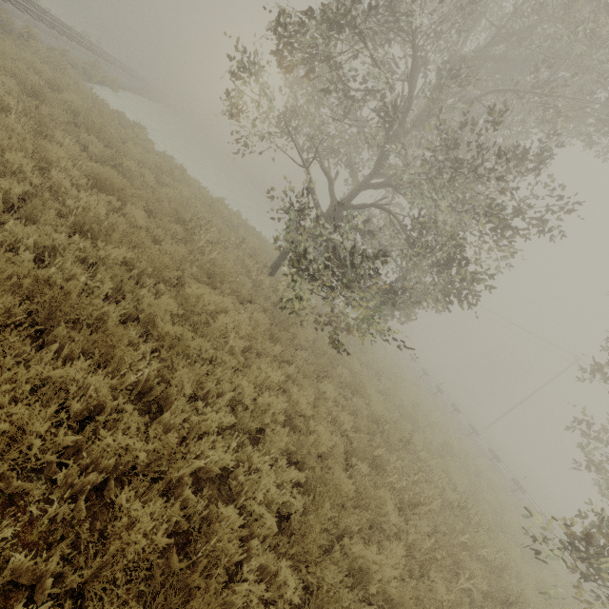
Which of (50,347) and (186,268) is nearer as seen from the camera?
(50,347)

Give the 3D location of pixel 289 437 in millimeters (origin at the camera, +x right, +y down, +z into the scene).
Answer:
(-266, 2394, 5492)

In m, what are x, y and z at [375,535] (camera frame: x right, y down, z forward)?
(1.22, 3.97, 5.24)

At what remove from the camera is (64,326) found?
3432 mm

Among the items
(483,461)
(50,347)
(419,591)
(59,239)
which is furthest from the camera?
(483,461)

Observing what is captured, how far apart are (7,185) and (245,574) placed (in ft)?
19.3

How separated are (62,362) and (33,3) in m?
24.6

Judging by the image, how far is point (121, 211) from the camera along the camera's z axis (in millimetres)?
6527

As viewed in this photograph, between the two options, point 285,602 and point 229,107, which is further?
point 229,107

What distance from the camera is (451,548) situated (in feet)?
19.8

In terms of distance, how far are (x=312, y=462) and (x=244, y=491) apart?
1.86 metres

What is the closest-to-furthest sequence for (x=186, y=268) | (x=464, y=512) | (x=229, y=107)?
(x=186, y=268)
(x=464, y=512)
(x=229, y=107)

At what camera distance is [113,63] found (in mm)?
26031

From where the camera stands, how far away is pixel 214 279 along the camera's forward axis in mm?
7785

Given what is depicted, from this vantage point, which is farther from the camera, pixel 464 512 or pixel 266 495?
pixel 464 512

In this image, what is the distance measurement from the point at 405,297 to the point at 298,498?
35.2ft

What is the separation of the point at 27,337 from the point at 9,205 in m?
2.67

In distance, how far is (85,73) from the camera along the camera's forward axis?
16266 millimetres

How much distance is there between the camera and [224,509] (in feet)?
10.5

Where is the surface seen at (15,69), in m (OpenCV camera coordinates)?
(-7.48, -6.08, 7.89)

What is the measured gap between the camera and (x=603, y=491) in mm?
9312

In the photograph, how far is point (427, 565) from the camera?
5.53 meters
